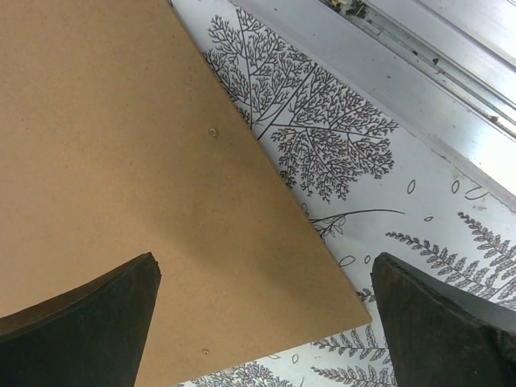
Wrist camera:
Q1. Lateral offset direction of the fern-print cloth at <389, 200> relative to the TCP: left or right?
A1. Right.

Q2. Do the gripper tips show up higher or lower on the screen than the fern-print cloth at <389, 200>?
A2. Lower.

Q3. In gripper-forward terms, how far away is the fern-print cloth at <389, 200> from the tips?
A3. ~1.9 cm.

